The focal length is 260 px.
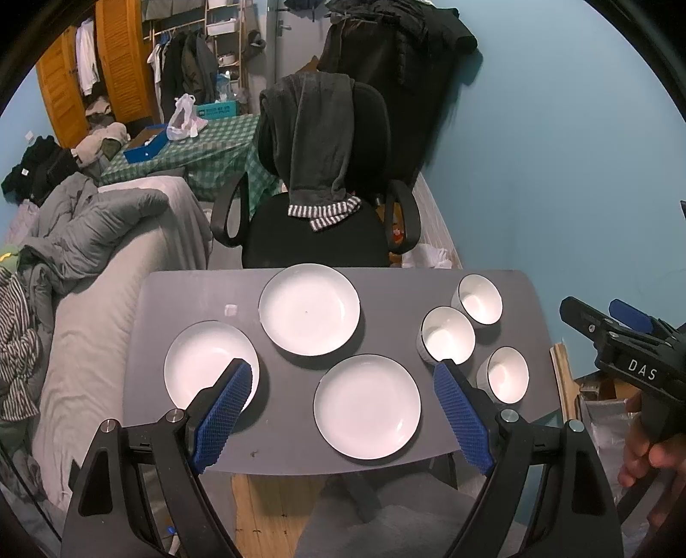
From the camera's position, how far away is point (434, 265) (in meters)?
0.959

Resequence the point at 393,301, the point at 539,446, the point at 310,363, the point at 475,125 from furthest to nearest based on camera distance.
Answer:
the point at 475,125
the point at 393,301
the point at 310,363
the point at 539,446

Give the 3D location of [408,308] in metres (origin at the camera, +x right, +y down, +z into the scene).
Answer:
(0.129, 0.038, 0.500)

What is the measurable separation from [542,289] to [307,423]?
0.638m

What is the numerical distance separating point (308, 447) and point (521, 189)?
79.7cm

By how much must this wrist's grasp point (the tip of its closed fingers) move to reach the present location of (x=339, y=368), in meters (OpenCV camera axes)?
(-0.004, 0.090, 0.272)

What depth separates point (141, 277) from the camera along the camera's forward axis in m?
0.728

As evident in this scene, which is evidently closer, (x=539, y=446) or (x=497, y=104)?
(x=539, y=446)

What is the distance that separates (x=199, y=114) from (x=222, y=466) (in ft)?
6.773

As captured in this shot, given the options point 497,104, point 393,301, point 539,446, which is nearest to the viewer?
point 539,446

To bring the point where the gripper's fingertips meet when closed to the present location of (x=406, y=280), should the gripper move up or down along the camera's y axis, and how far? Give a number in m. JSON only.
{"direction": "up", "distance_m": 0.052}

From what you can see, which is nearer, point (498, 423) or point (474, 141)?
point (498, 423)

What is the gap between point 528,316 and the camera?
0.526 m

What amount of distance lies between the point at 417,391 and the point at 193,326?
390 mm

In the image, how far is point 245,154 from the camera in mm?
1277

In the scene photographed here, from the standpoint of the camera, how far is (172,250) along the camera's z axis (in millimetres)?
919

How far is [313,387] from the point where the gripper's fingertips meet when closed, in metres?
0.311

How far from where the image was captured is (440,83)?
747 mm

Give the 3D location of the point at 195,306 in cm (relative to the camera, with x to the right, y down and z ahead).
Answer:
(-28.2, 3.3, 44.9)

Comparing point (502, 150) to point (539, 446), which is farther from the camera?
point (502, 150)

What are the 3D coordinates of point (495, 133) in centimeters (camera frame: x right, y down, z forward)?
(48.4, -49.3, 62.0)

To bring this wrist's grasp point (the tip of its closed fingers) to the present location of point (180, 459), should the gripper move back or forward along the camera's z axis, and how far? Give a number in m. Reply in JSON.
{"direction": "back", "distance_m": 0.077}

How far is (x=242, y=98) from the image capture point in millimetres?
1506

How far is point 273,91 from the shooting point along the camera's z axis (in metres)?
0.613

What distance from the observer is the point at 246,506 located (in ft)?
2.467

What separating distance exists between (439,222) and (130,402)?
1204mm

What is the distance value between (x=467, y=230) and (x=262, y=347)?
0.812 m
